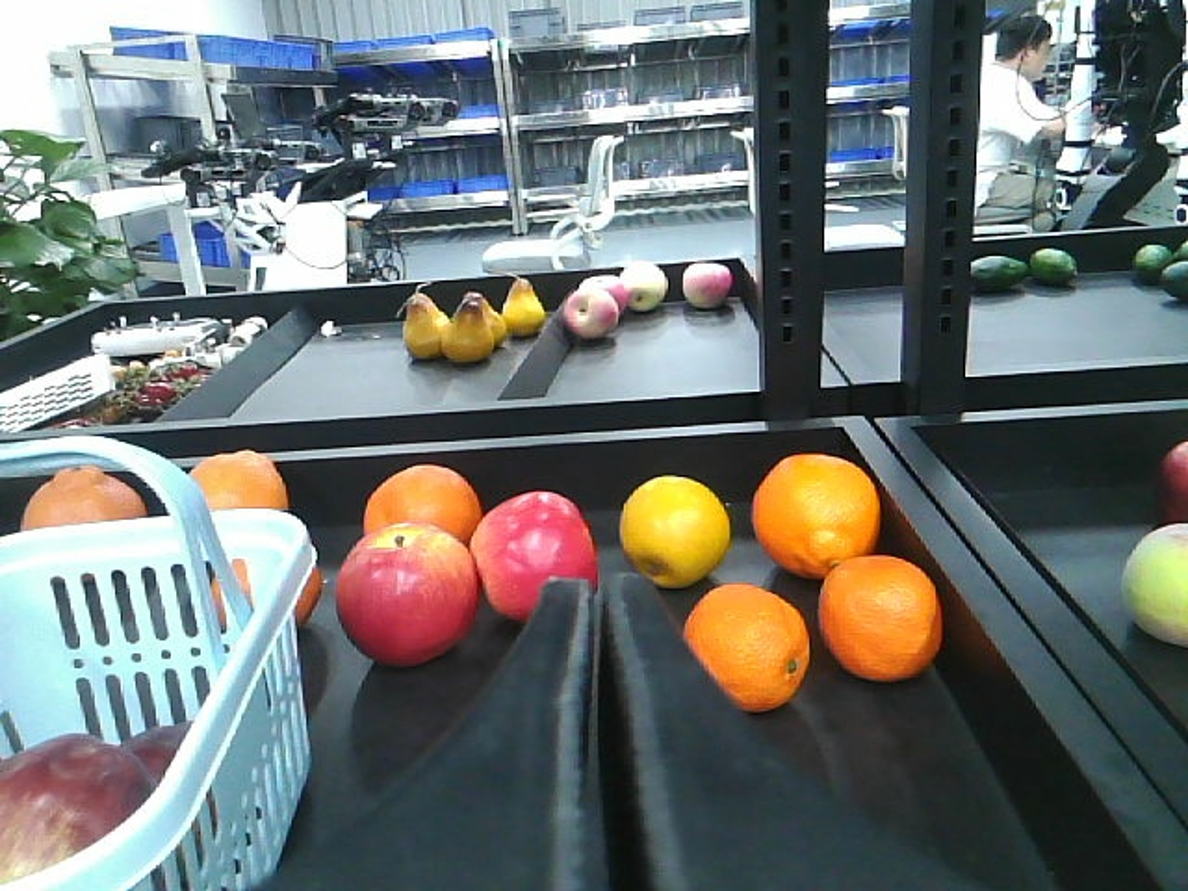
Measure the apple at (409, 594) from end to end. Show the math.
Physical size ≈ 9.4 cm
Opposite edges: (336, 594), (479, 594)
Size in the image = 479 - 336 = 143 px
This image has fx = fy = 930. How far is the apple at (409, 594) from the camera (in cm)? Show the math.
Distance from the camera = focal length · physical size / size in the image = 930 · 9.4 / 143 = 61.1 cm
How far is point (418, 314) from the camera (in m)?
1.392
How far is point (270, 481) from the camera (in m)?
0.797
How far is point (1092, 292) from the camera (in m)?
1.521
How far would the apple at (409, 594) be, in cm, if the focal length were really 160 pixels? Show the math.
Distance from the camera = focal length · physical size / size in the image = 160 · 9.4 / 143 = 10.5 cm
